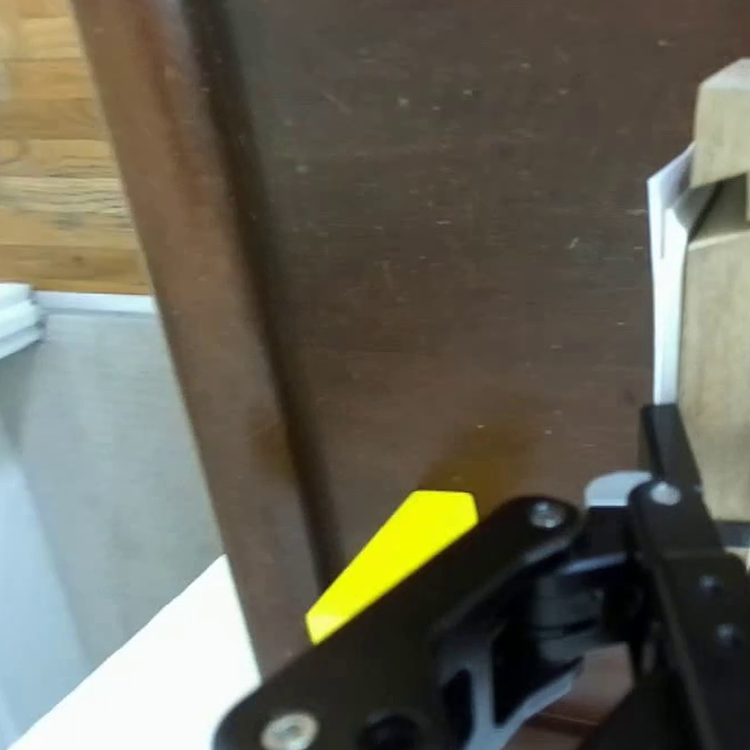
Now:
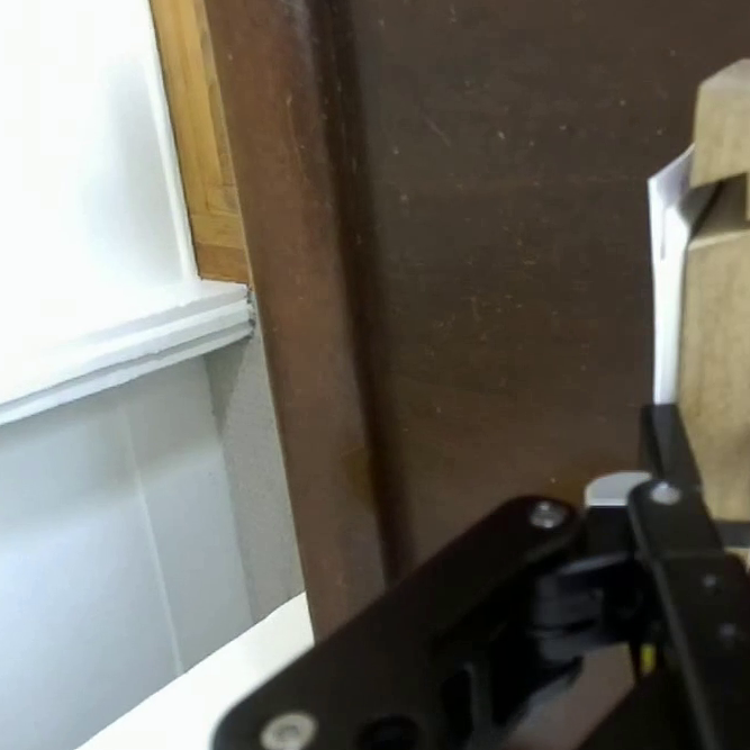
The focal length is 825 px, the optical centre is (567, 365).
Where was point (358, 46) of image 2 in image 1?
[238, 17]
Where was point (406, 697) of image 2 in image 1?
on the gripper
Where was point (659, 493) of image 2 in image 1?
on the gripper
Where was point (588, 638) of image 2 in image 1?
on the gripper
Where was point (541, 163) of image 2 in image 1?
[447, 126]
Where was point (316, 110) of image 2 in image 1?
[198, 84]
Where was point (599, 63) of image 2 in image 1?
[500, 28]
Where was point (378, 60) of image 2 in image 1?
[262, 30]
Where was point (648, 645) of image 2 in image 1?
on the gripper
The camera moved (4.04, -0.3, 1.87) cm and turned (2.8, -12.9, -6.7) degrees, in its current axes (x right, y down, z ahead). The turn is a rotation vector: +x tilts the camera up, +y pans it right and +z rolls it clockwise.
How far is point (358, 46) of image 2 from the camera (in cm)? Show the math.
Match in image 1: (238, 17)
Lens distortion: small
Without the rotation = (238, 17) rotated by (-2.8, 12.9, 6.7) degrees = (479, 58)
Parallax in x = 479 − 358 = 121 px
Pixels from centre = 479 − 567 = -88 px
Depth = (focal length × move right − pixels from centre × move ahead) / parallax = (825 × 4.04 − (-88) × 1.87) / 121 = (3333 − (-164.56)) / 121 = 3497.56 / 121 = 28.9 cm
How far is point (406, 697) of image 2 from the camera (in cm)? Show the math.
Match in image 1: it moves with the camera, so can't triangulate
Estimated depth ≈ 8.7 cm
